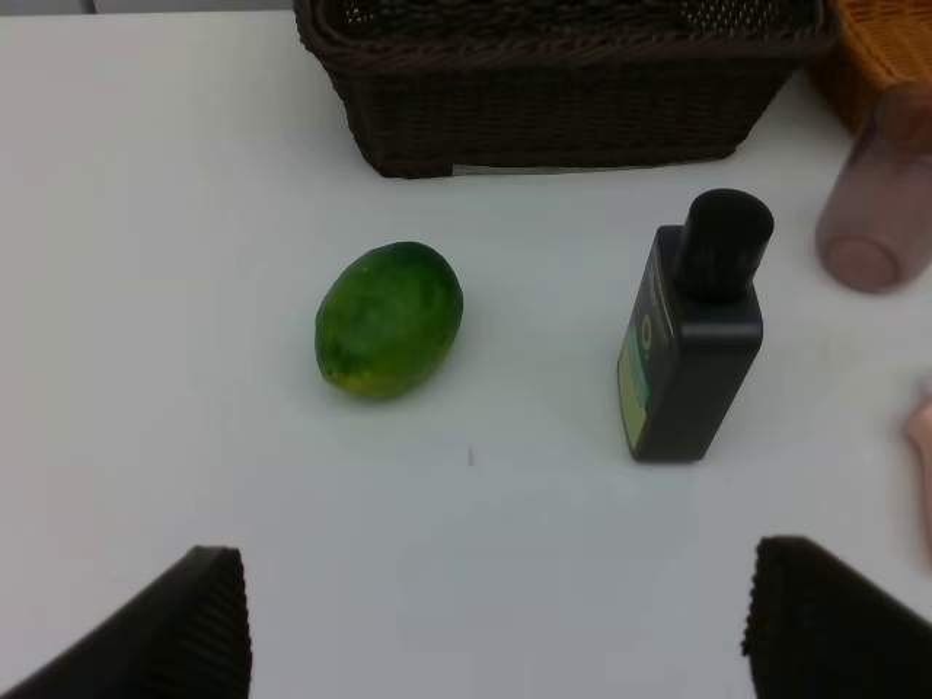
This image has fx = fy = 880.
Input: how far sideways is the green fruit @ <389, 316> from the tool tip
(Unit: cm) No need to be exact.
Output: 4 cm to the left
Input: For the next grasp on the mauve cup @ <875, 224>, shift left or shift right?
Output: Right
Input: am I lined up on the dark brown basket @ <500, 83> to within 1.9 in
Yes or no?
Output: Yes
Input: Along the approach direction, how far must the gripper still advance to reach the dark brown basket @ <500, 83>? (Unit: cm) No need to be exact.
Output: Approx. 38 cm
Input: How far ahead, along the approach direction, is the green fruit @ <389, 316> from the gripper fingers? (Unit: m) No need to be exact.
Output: Approx. 0.27 m
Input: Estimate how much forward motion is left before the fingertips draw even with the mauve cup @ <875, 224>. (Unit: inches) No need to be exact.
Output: Approx. 14 in
